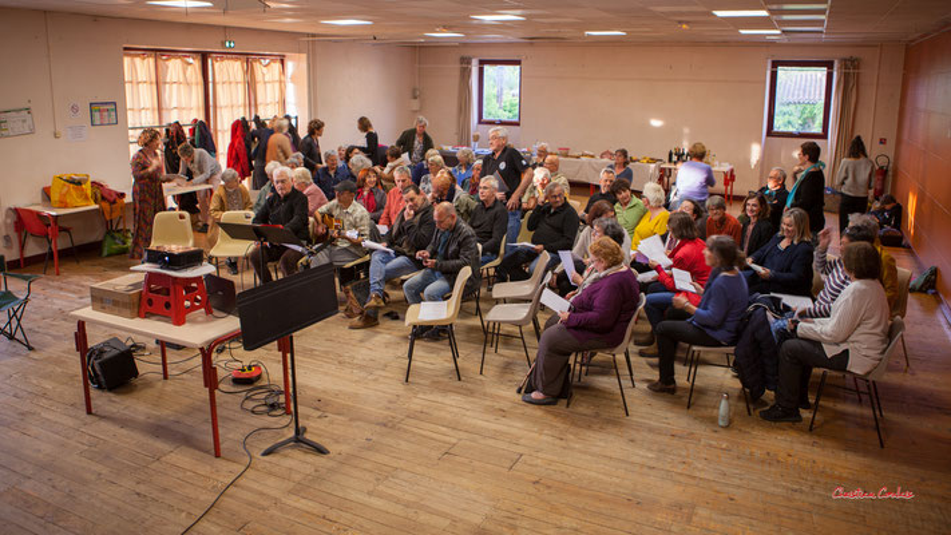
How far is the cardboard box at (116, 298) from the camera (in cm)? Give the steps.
Endpoints: (89, 289), (142, 289)
Real size: about 35.0 cm
Size in the image = 142 - 89 = 53 px
Focal length: about 750 px
Depth = focal length * real size / size in the image = 750 * 35.0 / 53 = 495.3 cm
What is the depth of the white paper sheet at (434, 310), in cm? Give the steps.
Endpoints: (419, 311), (447, 310)
Real size: about 22.5 cm
Size in the image = sqrt((447 - 419)^2 + (311 - 310)^2) = 28 px
Depth = focal length * real size / size in the image = 750 * 22.5 / 28 = 602.7 cm
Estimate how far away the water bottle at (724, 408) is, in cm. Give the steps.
Endpoints: (725, 393), (723, 427)
Real size: about 23.1 cm
Size in the image = sqrt((725 - 723)^2 + (427 - 393)^2) = 34 px
Depth = focal length * real size / size in the image = 750 * 23.1 / 34 = 509.6 cm
